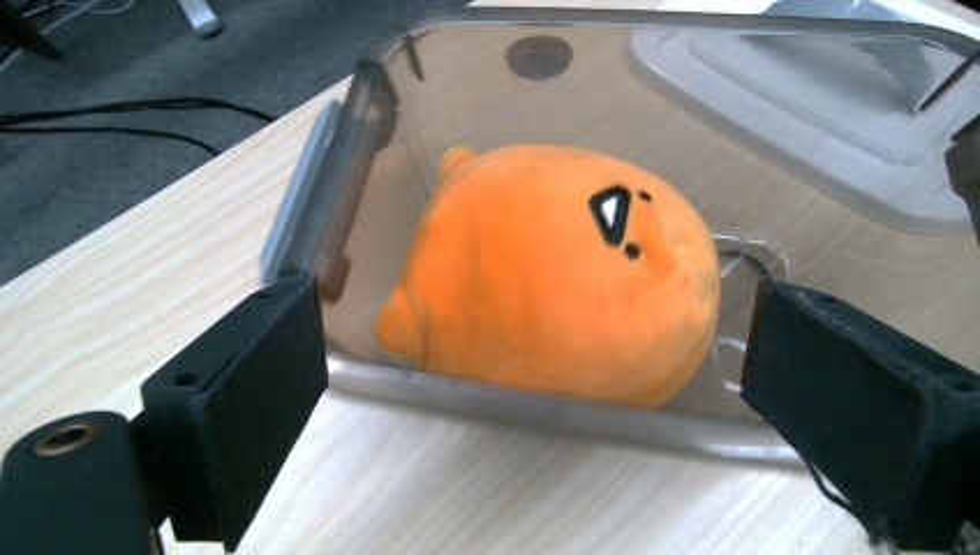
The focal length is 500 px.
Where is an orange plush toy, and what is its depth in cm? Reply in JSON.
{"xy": [555, 306], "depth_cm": 17.3}
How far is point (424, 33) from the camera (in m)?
0.234
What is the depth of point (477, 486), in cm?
24.8
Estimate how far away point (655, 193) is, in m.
0.187
